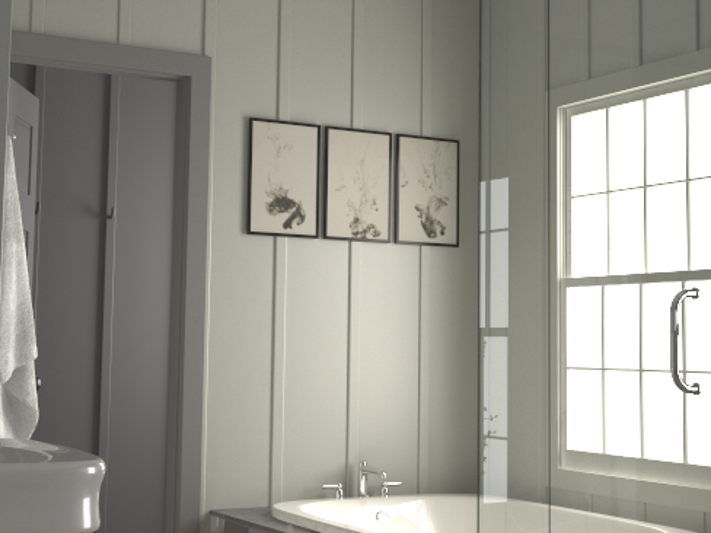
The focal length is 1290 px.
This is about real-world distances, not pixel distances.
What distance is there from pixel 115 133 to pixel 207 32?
52.0 inches

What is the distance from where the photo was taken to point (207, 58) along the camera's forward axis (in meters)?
4.95

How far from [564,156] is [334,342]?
215cm

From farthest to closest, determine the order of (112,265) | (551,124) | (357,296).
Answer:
(112,265), (357,296), (551,124)

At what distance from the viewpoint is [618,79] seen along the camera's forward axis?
3.05 m

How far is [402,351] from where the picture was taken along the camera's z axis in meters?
5.35

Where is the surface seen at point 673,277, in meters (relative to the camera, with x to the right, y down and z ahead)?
(0.71, 0.02, 2.86)

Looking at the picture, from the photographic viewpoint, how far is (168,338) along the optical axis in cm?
623

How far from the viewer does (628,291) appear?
299cm

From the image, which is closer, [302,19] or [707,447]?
[707,447]

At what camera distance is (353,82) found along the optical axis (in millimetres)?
5286

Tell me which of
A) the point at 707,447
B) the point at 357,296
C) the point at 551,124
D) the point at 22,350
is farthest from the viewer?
the point at 357,296

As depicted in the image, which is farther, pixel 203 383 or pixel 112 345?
pixel 112 345

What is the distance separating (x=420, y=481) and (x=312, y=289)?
929 millimetres

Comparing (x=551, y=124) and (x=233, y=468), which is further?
(x=233, y=468)

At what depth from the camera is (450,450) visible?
5443 mm

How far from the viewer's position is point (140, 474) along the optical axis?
20.1ft

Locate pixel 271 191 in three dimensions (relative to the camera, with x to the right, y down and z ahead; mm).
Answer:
(-330, -296, 5067)

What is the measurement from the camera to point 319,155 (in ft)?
17.0

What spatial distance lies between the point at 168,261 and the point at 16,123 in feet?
4.51

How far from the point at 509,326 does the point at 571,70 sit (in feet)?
2.25

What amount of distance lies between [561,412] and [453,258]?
7.71 ft

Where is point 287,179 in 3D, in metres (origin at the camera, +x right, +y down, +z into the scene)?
(-0.27, -0.35, 5.11)
